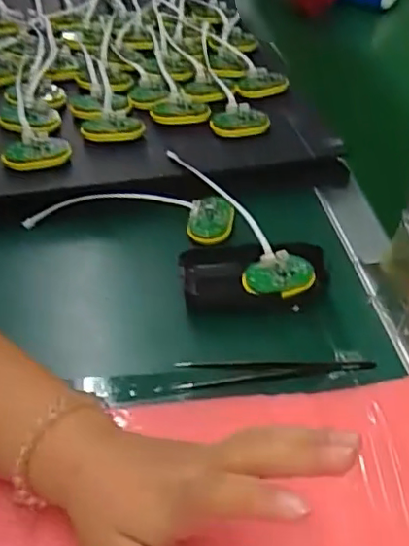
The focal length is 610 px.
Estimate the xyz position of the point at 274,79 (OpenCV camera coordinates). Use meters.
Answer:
(0.072, -0.198, 0.633)

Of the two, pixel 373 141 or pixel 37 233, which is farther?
pixel 373 141

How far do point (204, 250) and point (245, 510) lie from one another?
27.4 cm

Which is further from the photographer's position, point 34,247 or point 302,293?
point 34,247

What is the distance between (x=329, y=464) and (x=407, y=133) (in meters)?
0.975

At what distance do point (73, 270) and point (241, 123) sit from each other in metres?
0.210

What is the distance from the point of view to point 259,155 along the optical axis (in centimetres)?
55.2

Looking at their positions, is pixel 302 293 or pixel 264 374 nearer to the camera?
pixel 264 374

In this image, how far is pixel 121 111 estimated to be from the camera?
573 millimetres

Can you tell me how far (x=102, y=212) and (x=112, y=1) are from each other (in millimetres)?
378

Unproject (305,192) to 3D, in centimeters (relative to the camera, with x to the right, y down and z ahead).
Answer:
(9.5, -7.6, 57.7)

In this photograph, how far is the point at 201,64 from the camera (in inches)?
26.08

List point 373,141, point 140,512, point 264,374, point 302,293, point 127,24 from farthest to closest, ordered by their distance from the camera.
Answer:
point 373,141
point 127,24
point 302,293
point 264,374
point 140,512

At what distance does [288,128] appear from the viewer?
597mm

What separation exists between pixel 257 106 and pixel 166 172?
125 millimetres

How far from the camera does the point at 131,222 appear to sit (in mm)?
515

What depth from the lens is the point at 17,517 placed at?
32.9 cm

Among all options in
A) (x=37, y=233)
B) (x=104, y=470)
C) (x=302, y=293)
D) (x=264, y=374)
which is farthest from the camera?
(x=37, y=233)

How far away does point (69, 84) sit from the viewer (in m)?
0.615

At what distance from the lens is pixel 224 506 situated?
0.232m

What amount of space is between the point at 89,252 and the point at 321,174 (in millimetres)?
224

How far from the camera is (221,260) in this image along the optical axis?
0.473 meters

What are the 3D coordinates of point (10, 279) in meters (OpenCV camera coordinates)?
(-0.161, 0.006, 0.512)
